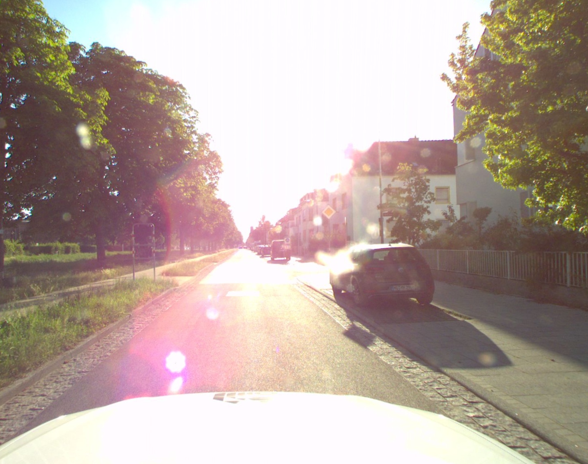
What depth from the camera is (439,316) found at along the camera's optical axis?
8.26m

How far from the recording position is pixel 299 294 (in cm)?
1222

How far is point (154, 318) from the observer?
7.87m

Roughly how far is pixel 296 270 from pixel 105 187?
12.1 metres

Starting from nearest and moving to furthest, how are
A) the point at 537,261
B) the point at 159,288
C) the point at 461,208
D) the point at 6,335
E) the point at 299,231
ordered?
the point at 6,335 → the point at 537,261 → the point at 159,288 → the point at 461,208 → the point at 299,231

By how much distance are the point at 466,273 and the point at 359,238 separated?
23.6m

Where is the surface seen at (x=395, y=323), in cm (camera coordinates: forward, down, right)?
(752, 166, 178)

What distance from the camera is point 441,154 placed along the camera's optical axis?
135 ft

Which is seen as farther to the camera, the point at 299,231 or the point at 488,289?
the point at 299,231

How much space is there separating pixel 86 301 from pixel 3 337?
9.33 feet

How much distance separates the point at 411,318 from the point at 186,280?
37.1ft

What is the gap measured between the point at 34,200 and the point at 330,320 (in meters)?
17.5

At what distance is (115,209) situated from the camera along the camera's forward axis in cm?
2365

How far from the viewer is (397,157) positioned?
40363 mm

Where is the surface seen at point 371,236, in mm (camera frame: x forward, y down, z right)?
(37090, 398, 6636)

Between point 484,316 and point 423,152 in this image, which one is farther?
point 423,152

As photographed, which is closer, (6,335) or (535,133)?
(6,335)

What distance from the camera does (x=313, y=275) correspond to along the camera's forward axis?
20.3m

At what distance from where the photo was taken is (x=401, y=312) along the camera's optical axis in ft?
28.7

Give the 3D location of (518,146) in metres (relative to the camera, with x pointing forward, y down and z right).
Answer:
(9.10, -1.76, 4.61)

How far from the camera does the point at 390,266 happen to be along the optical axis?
30.5 ft

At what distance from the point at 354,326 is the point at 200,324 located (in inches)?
111

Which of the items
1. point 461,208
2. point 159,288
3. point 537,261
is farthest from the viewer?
point 461,208
